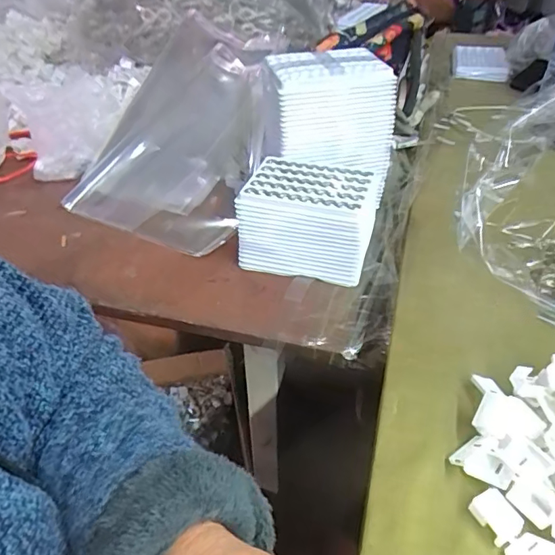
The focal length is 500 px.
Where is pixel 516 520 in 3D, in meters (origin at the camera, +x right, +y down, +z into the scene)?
(0.135, 0.137, 0.275)

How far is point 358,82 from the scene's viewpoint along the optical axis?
1.683 ft

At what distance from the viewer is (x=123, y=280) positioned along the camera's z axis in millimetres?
526

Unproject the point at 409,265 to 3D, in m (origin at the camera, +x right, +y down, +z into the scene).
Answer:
(0.124, -0.011, 0.464)

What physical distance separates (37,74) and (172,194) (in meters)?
0.522

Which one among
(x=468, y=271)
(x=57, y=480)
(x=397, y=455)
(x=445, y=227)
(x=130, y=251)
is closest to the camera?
(x=57, y=480)

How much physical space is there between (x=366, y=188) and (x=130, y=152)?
35.9cm

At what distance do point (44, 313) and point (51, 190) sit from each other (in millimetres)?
428

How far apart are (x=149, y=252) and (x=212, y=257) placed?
7.5 cm

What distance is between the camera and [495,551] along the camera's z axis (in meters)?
0.269

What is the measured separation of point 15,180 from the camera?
678 millimetres

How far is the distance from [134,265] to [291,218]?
0.183m

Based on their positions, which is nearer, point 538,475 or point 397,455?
point 538,475

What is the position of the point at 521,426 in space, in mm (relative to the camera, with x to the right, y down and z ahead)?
(153, 93, 306)

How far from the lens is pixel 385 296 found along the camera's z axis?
1.565ft

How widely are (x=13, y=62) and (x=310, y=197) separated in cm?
79.3

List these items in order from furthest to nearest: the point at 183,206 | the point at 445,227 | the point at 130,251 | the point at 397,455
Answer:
the point at 183,206, the point at 130,251, the point at 445,227, the point at 397,455

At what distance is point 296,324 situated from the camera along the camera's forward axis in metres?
0.464

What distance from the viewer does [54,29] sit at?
110.3cm

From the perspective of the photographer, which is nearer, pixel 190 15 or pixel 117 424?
pixel 117 424

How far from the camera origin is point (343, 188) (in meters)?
0.484

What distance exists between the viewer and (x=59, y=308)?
0.309 metres

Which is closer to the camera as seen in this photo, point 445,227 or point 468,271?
point 468,271
